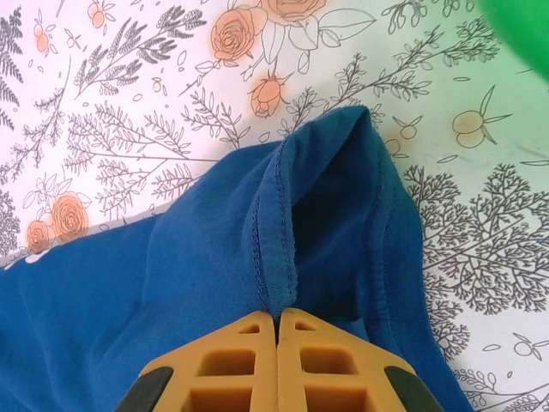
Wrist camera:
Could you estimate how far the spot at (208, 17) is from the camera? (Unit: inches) 7 in.
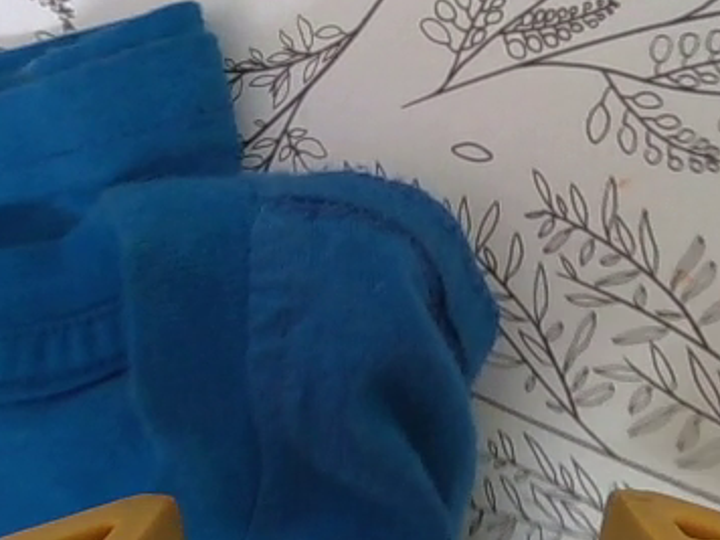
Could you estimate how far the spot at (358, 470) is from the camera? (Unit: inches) 4 in.
